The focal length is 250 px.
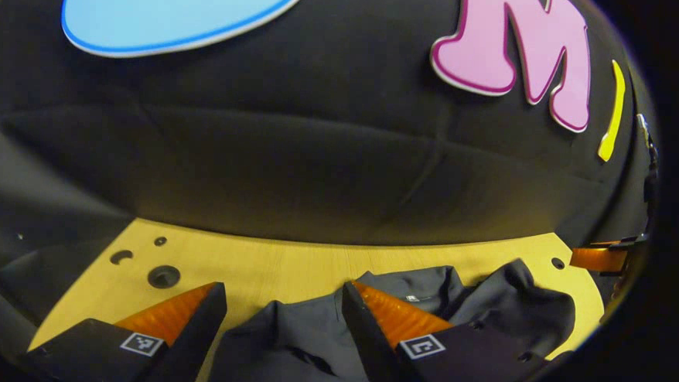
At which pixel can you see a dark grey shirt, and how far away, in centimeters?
[288,365], 20.9 centimeters

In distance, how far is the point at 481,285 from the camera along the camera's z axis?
0.343m

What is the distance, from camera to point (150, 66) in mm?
153

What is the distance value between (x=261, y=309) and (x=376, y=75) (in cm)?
32.5

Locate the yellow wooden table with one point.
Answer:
(272, 264)

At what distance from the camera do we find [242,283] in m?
0.303

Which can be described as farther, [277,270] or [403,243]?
[403,243]

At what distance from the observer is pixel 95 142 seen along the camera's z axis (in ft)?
0.639

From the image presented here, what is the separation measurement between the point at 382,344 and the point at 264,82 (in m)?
0.228

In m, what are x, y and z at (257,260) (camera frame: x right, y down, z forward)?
(-0.119, 0.123, 0.347)

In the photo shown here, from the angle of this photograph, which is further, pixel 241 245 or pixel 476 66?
pixel 241 245

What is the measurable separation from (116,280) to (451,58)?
0.518m

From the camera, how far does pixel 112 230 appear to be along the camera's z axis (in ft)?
1.010

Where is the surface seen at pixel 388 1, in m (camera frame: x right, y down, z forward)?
(0.055, -0.179, 0.149)

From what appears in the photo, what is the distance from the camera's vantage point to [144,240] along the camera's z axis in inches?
12.41

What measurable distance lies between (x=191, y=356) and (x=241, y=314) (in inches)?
8.62

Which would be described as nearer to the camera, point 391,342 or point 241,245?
point 391,342

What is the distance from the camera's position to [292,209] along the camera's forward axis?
32.0 cm

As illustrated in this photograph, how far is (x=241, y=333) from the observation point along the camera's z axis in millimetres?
230
